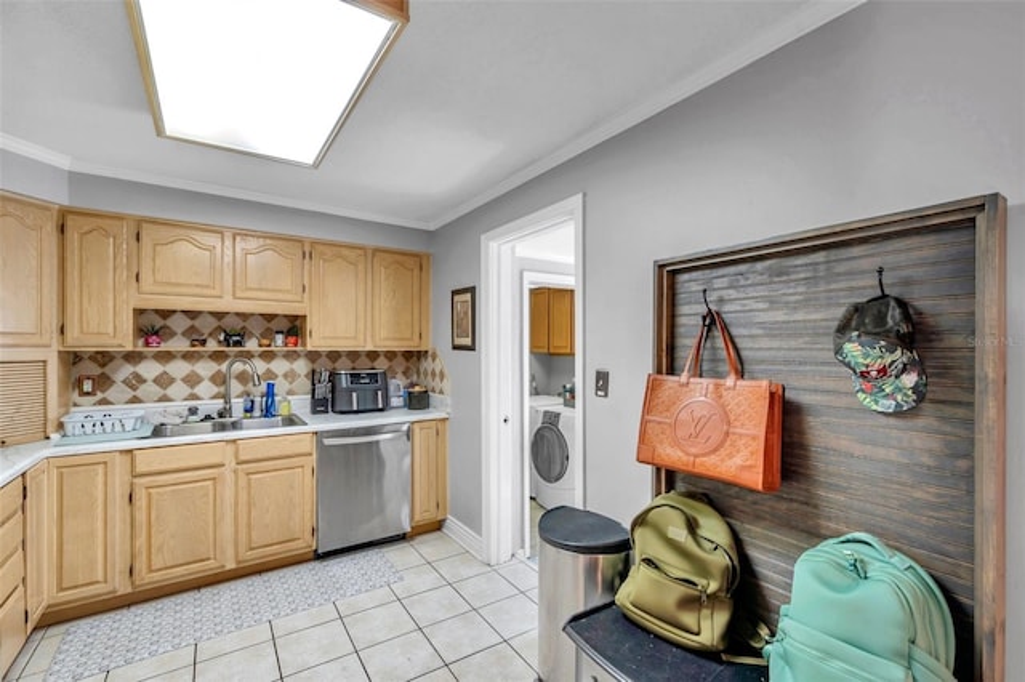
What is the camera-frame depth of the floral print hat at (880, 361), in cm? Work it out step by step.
Opposite edges: (883, 293), (883, 414)
Real span across the view ≈ 31.0 cm
Span in the image = 414 - 293 = 121 px
Focal length ≈ 460 px
Distance = focal length · real span / span in the image = 460 · 31.0 / 121 = 117.9 cm
